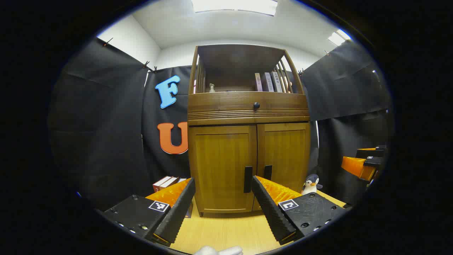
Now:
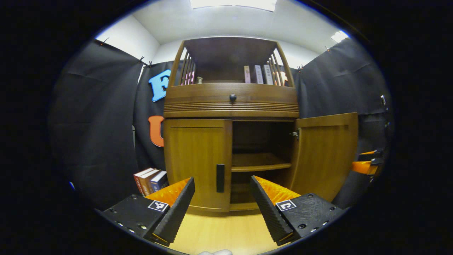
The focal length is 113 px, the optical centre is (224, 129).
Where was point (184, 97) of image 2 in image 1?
[208, 104]
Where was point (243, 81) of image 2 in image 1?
[255, 88]
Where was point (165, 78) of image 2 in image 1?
[172, 84]
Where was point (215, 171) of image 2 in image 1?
[243, 174]
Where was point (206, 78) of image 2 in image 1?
[217, 84]
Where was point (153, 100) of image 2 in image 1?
[162, 106]
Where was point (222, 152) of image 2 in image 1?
[248, 157]
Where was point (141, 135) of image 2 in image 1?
[151, 143]
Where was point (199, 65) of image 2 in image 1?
[209, 71]
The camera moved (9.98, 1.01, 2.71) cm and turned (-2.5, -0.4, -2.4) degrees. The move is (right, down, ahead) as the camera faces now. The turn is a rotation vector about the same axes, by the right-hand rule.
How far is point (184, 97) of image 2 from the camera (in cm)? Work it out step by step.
Match in image 1: (208, 104)
Lens distortion: too large to triangulate
Estimated depth ≈ 40.0 cm
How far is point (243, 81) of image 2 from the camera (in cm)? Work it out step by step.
Match in image 1: (255, 88)
Lens distortion: too large to triangulate
Estimated depth ≈ 75.0 cm
